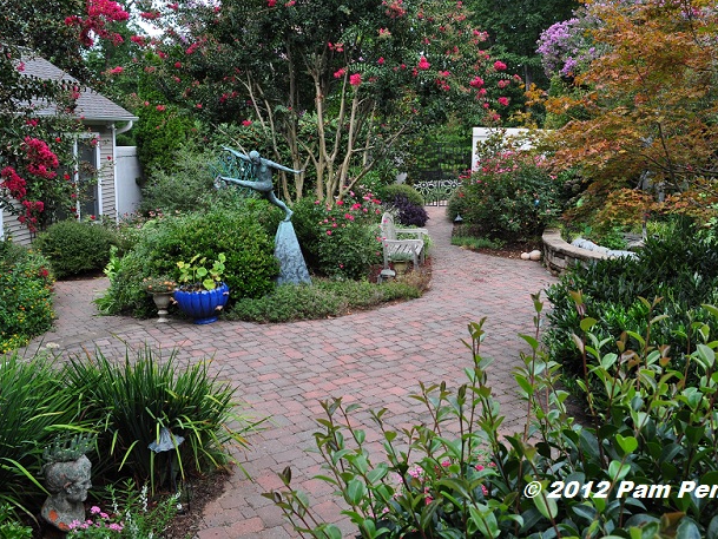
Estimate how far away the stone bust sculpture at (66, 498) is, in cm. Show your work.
Opposite edges: (71, 459), (64, 532)
True size ≈ 36.9 cm
Apparent size = sqrt((71 - 64)^2 + (532 - 459)^2) = 73 px
Focal length ≈ 640 px
Depth = focal length * true size / apparent size = 640 * 36.9 / 73 = 323.5 cm
